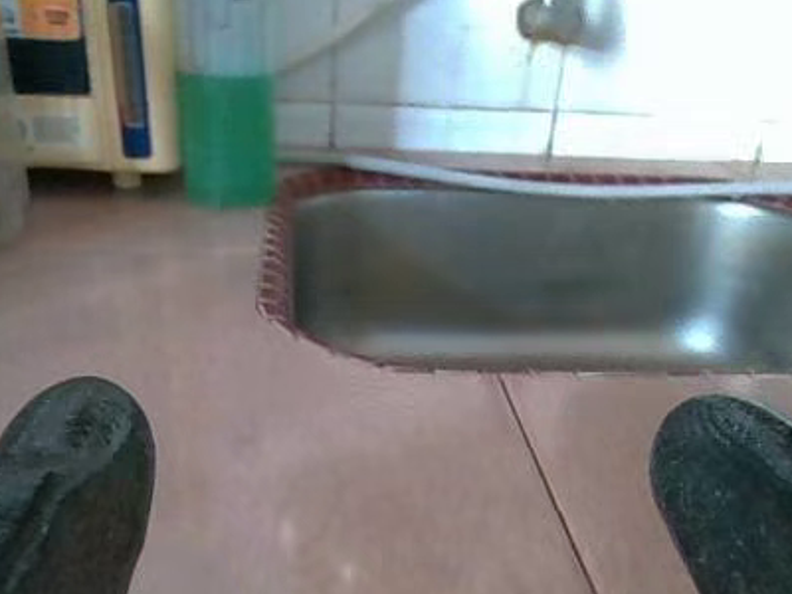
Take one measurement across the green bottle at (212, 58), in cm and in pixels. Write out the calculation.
True size ≈ 5.3 cm
Edges: (179, 59), (268, 57)
Apparent size = sqrt((268 - 179)^2 + (59 - 57)^2) = 89 px
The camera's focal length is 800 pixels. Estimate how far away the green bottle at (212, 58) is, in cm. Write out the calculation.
Distance from the camera = focal length * true size / apparent size = 800 * 5.3 / 89 = 47.6 cm
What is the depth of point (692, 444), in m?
0.10
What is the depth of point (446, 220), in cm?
62.8
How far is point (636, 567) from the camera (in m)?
0.23
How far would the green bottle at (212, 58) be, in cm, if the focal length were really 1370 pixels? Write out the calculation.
Distance from the camera = focal length * true size / apparent size = 1370 * 5.3 / 89 = 81.6 cm
